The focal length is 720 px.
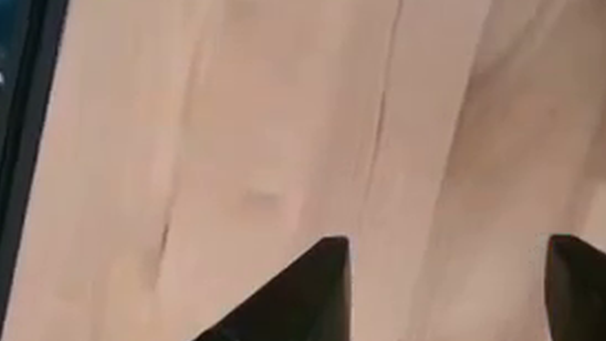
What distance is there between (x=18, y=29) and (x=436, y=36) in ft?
0.51

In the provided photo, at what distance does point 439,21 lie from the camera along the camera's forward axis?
241 mm

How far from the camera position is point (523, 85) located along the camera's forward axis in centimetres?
23.8

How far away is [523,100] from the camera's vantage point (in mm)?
238

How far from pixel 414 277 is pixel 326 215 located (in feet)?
0.13

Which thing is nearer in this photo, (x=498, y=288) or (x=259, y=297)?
(x=259, y=297)

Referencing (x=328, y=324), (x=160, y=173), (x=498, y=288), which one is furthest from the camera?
(x=160, y=173)

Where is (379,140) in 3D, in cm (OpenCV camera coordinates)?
(2.7, -1.1, 25.2)

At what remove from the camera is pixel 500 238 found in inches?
9.70

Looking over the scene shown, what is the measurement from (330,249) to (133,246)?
19.1cm

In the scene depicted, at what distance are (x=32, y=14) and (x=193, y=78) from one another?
0.07m

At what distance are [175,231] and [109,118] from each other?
0.05 metres

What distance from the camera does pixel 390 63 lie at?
0.811 ft

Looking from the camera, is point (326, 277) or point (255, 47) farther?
point (255, 47)

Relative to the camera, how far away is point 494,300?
0.25m

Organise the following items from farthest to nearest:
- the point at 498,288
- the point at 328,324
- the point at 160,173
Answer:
the point at 160,173 > the point at 498,288 > the point at 328,324

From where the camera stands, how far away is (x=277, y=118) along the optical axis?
10.20 inches

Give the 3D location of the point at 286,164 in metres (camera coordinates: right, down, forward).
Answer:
(-0.005, -0.002, 0.261)

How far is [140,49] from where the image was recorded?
0.27m

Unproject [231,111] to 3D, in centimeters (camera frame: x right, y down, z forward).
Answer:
(-2.5, -2.1, 26.3)

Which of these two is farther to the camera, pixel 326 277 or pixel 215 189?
pixel 215 189

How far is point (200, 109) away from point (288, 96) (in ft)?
0.11

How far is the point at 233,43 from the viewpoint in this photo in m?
0.26
